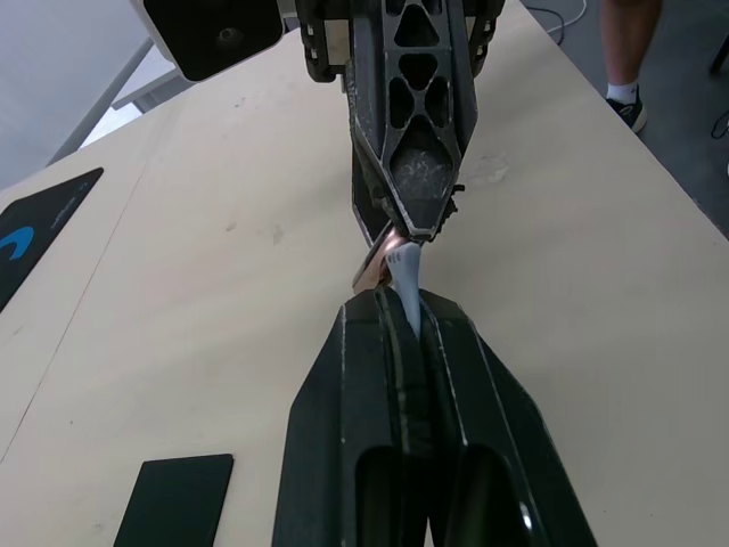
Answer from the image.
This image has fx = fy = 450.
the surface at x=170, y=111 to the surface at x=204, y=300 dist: 475 mm
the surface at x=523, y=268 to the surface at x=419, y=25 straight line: 122 mm
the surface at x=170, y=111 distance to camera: 651 mm
